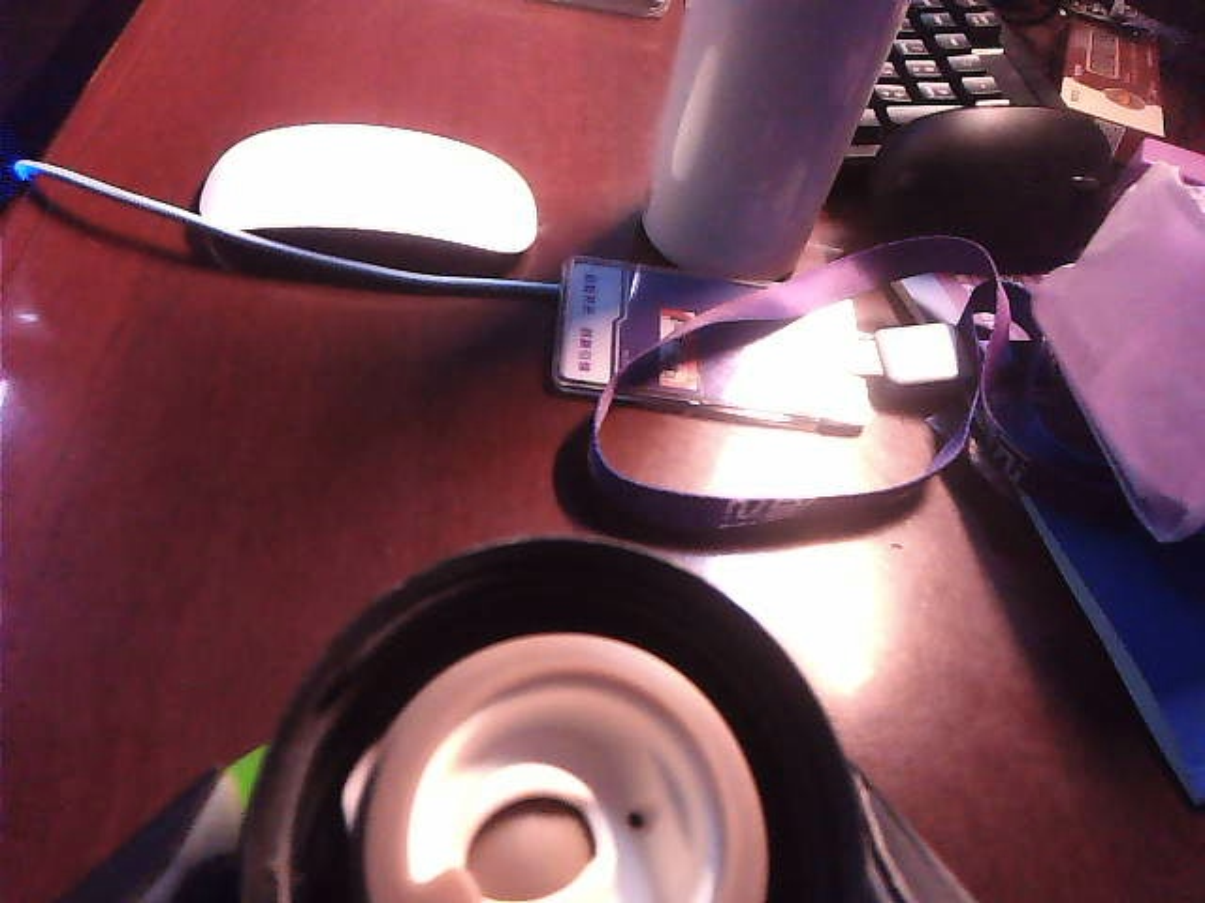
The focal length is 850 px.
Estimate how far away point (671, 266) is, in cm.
32.3
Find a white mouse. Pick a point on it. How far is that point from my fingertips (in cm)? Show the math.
Where the fingertips would meet: at (533, 781), depth ≈ 9.6 cm
White mouse: at (368, 187), depth ≈ 29.6 cm
Ahead = object depth - fingertip depth = 29.6 - 9.6 = 20.0 cm
Right of the fingertips ≈ -7.6 cm
Down from the fingertips ≈ -12.7 cm
Total distance = sqrt(ahead^2 + right^2 + down^2) = sqrt(20.0^2 + (-7.6)^2 + (-12.7)^2) = 24.9 cm
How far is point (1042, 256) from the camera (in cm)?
34.3
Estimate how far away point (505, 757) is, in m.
0.093
